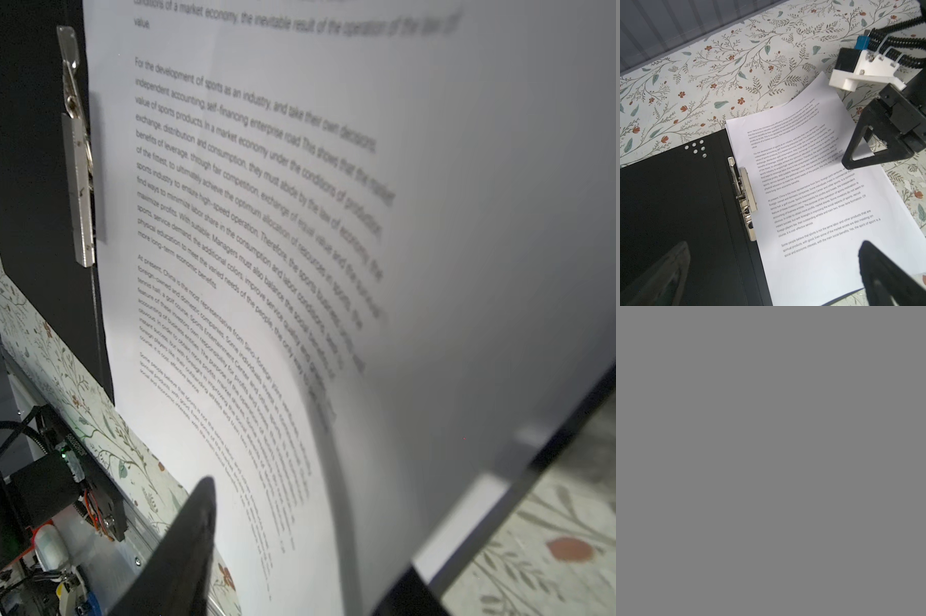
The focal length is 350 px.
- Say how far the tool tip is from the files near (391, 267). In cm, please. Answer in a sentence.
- Distance from the claw tips to the files near (391, 267) is estimated at 6.7 cm.
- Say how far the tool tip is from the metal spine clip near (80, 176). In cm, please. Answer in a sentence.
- Distance from the claw tips to the metal spine clip near (80, 176) is estimated at 18.2 cm.
